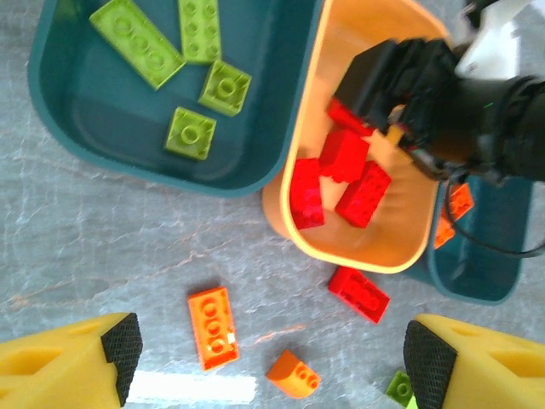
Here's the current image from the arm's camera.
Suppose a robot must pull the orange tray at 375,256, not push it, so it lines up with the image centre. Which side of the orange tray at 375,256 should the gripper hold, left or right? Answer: left
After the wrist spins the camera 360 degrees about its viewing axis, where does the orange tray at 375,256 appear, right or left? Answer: right
